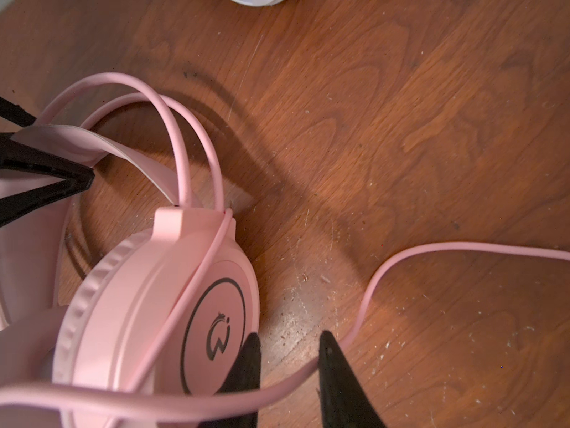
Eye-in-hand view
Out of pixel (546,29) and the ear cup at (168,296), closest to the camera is the ear cup at (168,296).
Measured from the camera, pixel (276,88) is 0.16 m away.
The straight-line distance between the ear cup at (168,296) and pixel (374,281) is 0.12 m.
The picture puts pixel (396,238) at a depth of 0.15 m.
